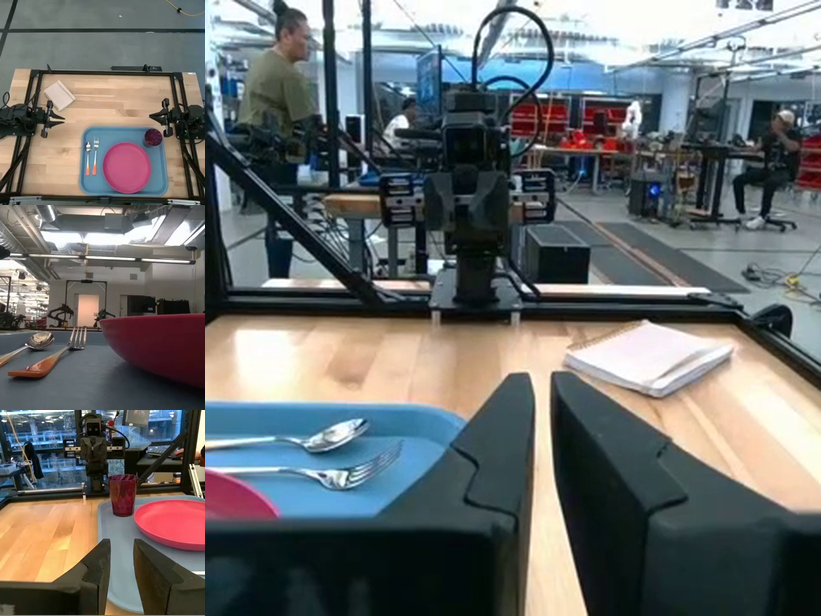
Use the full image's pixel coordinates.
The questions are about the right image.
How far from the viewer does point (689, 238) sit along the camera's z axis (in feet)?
16.48

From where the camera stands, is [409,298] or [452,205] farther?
[409,298]

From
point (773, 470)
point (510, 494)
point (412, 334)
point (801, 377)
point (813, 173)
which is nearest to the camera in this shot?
point (510, 494)

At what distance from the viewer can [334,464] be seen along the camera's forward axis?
1.404ft

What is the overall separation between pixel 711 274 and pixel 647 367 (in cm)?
351.4

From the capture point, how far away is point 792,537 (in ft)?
0.12

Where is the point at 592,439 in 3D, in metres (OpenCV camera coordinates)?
(0.011, 0.018, 0.079)

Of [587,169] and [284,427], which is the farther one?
[587,169]

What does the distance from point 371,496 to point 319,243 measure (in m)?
0.46

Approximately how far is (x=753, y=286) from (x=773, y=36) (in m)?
2.66

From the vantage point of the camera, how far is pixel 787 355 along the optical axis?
0.67 meters

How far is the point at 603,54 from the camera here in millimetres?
5025

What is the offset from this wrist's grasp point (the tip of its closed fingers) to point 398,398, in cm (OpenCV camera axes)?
(-11.8, 6.9, 42.9)

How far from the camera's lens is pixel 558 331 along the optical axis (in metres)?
0.74

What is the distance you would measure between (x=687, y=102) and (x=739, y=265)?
200.3cm

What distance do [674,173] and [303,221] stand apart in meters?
4.96

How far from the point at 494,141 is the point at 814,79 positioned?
18.328ft

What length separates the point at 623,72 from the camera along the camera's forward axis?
5.19 metres

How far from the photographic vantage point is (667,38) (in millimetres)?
5034

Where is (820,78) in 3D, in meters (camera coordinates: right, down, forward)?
(2.775, -2.080, 5.064)

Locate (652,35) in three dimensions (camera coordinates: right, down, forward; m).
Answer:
(1.252, -2.454, 5.006)

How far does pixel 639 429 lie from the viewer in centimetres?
8.0

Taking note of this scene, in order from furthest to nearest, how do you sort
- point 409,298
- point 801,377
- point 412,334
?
point 409,298
point 412,334
point 801,377

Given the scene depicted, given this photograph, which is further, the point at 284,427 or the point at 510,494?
the point at 284,427

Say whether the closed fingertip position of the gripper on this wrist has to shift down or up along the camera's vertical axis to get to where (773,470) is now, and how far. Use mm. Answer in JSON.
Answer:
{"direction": "down", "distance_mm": 112}

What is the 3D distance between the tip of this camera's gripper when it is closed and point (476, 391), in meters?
0.46

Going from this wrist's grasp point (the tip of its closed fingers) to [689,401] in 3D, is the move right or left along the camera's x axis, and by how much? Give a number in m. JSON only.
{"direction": "right", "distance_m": 0.170}
